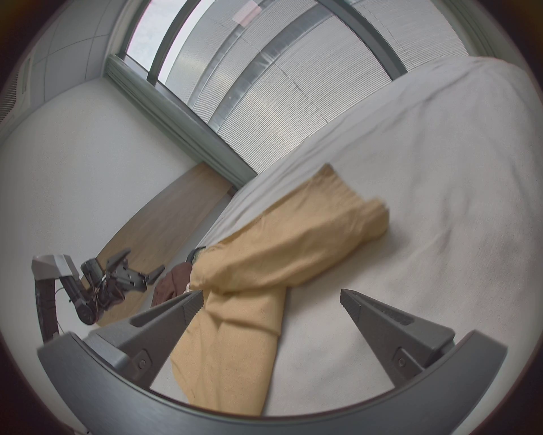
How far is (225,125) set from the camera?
3.794 ft

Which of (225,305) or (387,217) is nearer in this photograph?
(387,217)

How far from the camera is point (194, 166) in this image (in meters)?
1.331

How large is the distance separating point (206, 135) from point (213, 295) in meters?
1.329

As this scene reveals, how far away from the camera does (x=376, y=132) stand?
9.61 inches

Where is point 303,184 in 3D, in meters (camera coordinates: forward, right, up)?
(0.317, 0.072, 0.073)

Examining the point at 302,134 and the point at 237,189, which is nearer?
the point at 302,134

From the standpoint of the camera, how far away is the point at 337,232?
123 mm

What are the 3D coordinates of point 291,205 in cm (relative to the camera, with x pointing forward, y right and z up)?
(29.9, 4.1, 2.5)

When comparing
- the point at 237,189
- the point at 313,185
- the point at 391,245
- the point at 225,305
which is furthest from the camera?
the point at 237,189

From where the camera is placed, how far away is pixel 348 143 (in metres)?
0.315

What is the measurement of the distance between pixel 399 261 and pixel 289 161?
660mm

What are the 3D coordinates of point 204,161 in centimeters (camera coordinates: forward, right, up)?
(129.5, -64.3, 54.8)

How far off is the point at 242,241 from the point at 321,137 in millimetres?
546

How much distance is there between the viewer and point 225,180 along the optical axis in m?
1.392

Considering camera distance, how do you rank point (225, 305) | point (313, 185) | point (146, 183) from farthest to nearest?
point (146, 183) → point (313, 185) → point (225, 305)

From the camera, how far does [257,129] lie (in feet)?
3.652

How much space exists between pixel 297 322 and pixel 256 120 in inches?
51.45

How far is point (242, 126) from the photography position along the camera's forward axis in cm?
113.0

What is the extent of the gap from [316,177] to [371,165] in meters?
0.114

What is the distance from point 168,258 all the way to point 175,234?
0.178 metres

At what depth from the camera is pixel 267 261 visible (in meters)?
0.149

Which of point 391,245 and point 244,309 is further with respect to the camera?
point 244,309
